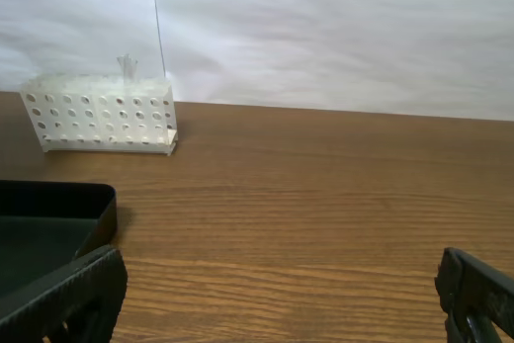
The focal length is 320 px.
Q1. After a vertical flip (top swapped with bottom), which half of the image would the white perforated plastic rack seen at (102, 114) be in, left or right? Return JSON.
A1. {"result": "left"}

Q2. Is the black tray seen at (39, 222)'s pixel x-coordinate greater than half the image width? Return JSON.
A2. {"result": "no"}

